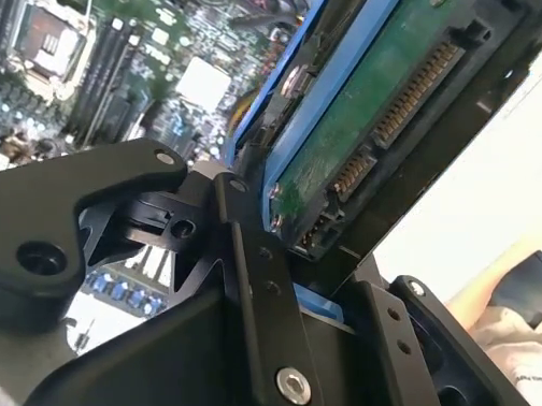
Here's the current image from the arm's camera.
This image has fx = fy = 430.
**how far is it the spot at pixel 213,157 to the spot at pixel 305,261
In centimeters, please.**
40.2 centimeters.

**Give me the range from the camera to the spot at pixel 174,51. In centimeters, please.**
44.7 centimeters.

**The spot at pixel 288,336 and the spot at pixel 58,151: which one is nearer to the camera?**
The spot at pixel 288,336.

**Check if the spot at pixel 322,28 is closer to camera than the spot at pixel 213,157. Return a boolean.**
True

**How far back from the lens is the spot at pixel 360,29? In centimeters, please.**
11.0 centimeters.

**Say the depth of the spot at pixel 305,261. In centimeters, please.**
10.8 centimeters.

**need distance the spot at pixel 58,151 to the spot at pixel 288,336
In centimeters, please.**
50.9 centimeters.

